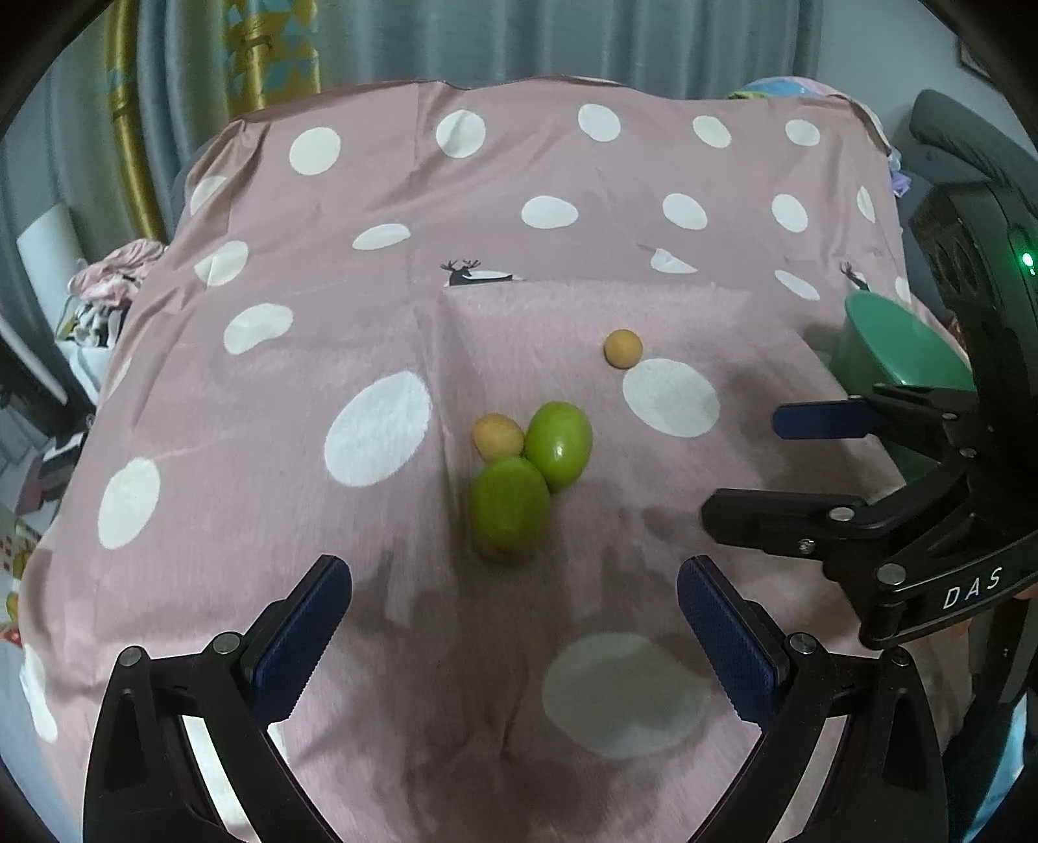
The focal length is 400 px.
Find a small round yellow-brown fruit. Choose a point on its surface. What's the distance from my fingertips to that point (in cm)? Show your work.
Where the fingertips would meet: pixel (514, 546), depth ≈ 13.1 cm
Small round yellow-brown fruit: pixel (621, 344), depth ≈ 25.3 cm
Ahead = object depth - fingertip depth = 25.3 - 13.1 = 12.2 cm
Right of the fingertips ≈ 7.1 cm
Down from the fingertips ≈ -10.0 cm
Distance = sqrt(ahead^2 + right^2 + down^2) = sqrt(12.2^2 + 7.1^2 + (-10.0)^2) = 17.3 cm
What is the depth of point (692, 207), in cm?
45.5
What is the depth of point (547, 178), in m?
0.438
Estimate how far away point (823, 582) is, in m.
0.161
